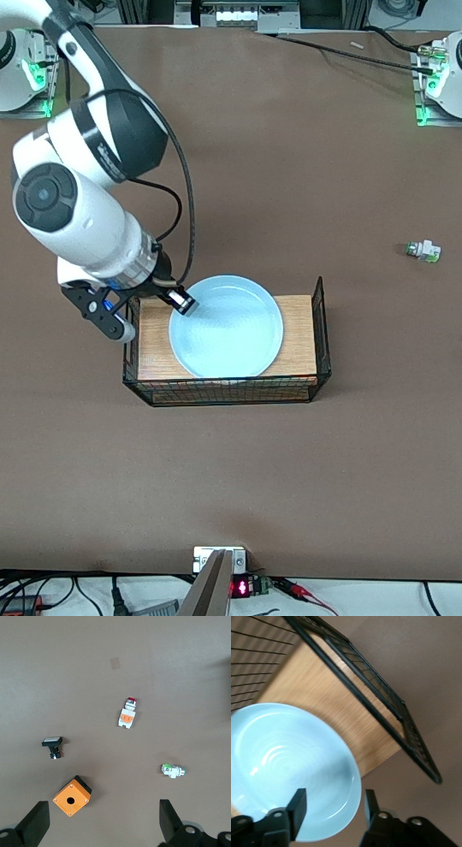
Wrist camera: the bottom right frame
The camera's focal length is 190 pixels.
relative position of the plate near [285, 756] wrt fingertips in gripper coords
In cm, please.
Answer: left: 6.9 cm, then up: 2.1 cm, then forward: 7.5 cm
